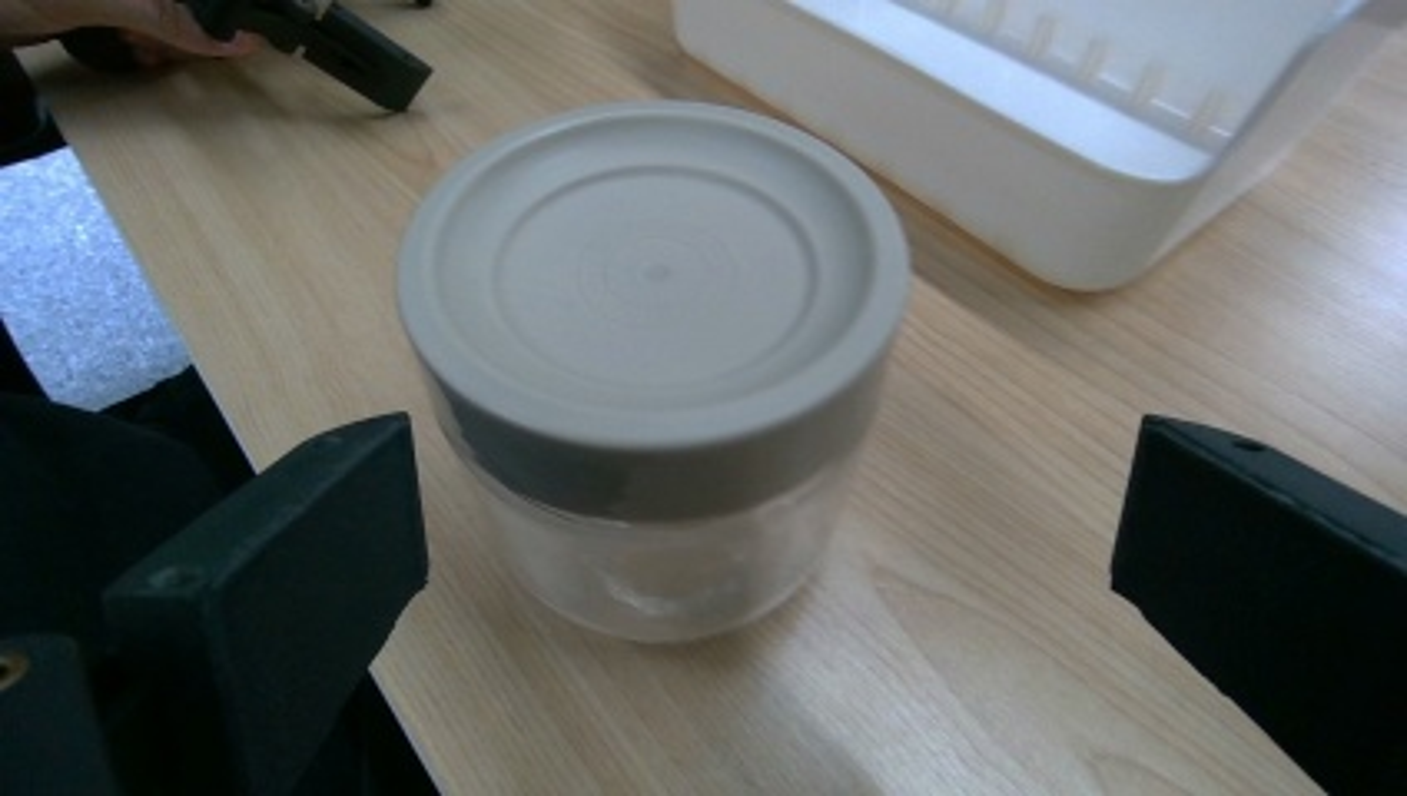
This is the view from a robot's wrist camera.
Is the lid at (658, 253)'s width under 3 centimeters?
no
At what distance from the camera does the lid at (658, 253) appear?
That's 0.118 meters.
